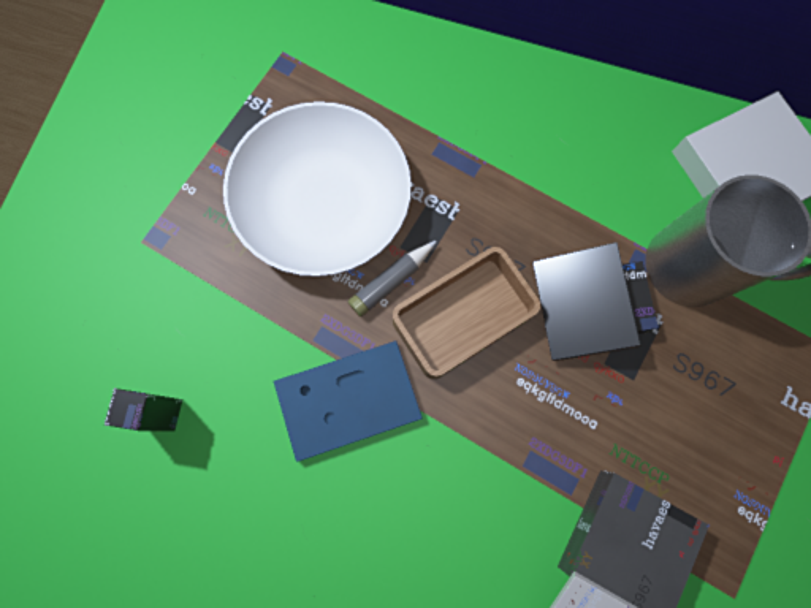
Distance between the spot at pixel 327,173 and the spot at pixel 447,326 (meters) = 0.181 m
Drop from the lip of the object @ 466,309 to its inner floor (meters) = 0.027 m
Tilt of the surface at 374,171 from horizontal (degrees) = 35 deg
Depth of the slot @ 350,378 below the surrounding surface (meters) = 0.004 m
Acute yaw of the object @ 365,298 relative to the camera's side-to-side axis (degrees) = 41 deg
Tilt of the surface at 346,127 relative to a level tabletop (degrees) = 50 deg
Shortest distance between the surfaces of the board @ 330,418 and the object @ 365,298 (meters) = 0.029 m
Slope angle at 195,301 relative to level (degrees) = 0 deg
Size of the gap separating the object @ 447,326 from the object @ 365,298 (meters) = 0.016 m
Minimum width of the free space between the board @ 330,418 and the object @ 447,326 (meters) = 0.005 m
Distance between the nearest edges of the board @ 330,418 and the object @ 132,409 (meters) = 0.079 m
